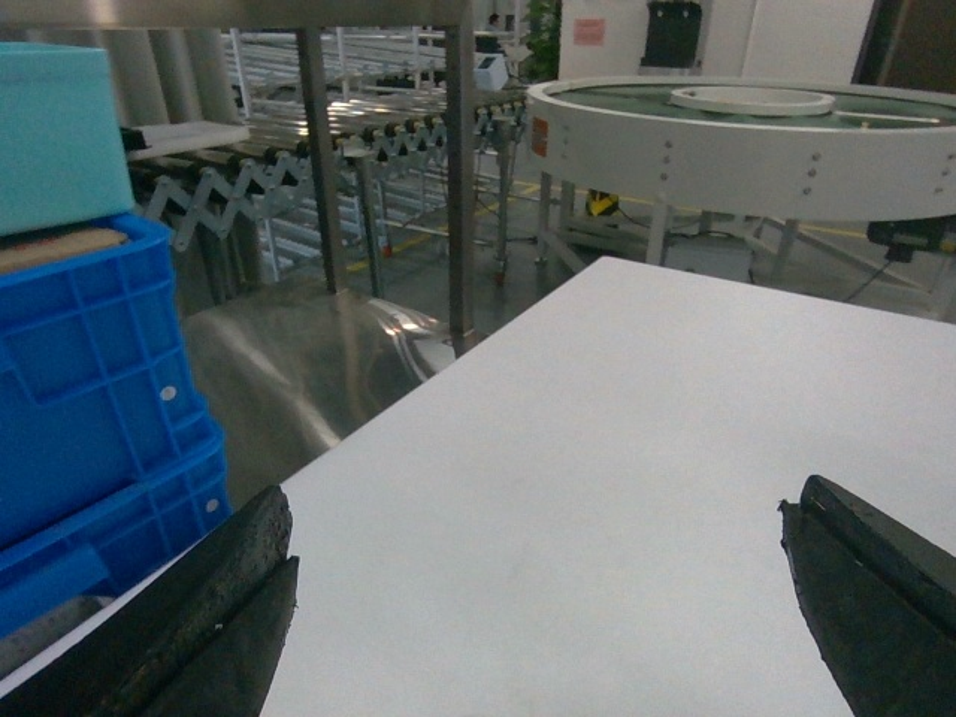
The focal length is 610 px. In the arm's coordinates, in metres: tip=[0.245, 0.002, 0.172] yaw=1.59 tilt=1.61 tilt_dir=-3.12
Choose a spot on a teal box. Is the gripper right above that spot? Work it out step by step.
Teal box: pixel (53, 126)
Going straight down, the gripper lands: below the image
Offset right in the image ≈ -0.277 m
Offset up in the image ≈ 0.323 m
Image right, in the arm's axes = (cos(yaw), sin(yaw)) = (cos(1.59), sin(1.59)) = (-0.019, 1.000)
Image up, in the arm's axes = (-sin(yaw), cos(yaw)) = (-1.000, -0.019)
Move = offset right · image right + offset up · image up = -0.277 · (-0.019, 1.000) + 0.323 · (-1.000, -0.019) = (-0.318, -0.283) m
New position = tip + move = (0.245, 0.002) + (-0.318, -0.283) = (-0.073, -0.281) m
Distance to move = √((-0.318)² + (-0.283)²) = 0.426 m
Lined up (within 0.02 m)? 0.426 ≥ 0.02, so no
